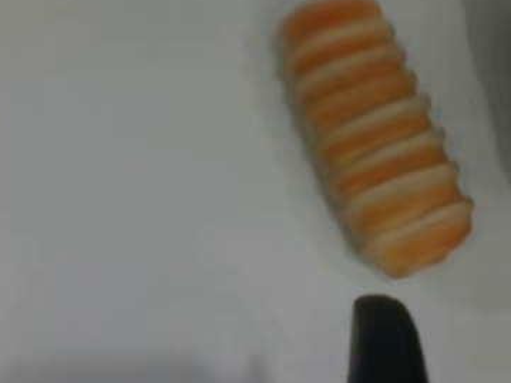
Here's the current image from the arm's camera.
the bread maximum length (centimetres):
15
